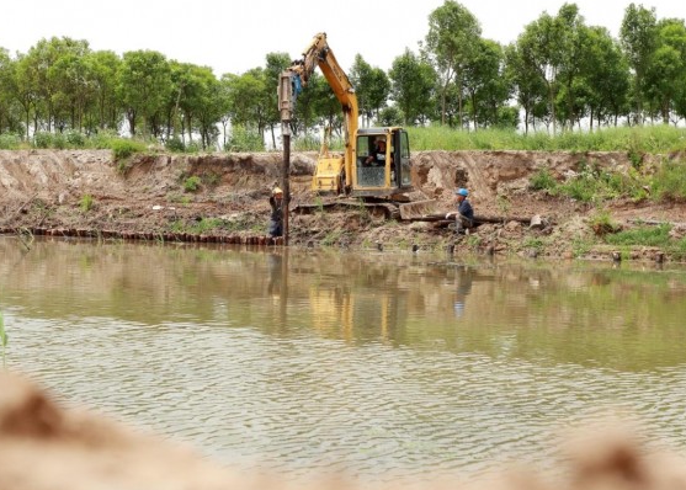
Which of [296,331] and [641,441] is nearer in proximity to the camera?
[641,441]

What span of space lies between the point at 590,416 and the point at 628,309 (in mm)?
6771

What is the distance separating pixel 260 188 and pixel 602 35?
2780cm

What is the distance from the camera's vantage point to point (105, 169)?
36.5m

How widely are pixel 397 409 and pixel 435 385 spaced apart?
93cm

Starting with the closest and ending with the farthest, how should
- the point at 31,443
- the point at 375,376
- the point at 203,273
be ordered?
the point at 31,443
the point at 375,376
the point at 203,273

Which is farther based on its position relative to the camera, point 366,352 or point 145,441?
point 366,352

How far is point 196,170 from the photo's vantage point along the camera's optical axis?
116ft

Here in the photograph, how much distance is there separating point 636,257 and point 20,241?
54.5ft

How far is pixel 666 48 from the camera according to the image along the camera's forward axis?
161 ft

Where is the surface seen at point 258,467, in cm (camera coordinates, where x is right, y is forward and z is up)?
(-50, 550, -130)

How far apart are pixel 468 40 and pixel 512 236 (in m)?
21.5

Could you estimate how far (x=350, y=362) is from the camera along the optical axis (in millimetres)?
8838

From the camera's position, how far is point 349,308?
1278cm

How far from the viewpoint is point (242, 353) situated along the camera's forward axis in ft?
29.8

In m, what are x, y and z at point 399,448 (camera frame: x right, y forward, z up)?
(0.36, 5.95, -1.29)

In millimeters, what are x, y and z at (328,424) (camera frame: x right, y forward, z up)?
(-102, 6504, -1238)

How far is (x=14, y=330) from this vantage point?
10.0m

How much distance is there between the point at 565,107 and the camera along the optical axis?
5652 centimetres

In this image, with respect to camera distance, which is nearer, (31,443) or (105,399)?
(31,443)

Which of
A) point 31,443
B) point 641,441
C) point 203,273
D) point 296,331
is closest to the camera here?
point 31,443

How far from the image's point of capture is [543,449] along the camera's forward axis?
19.5ft

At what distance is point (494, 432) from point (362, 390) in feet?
4.97
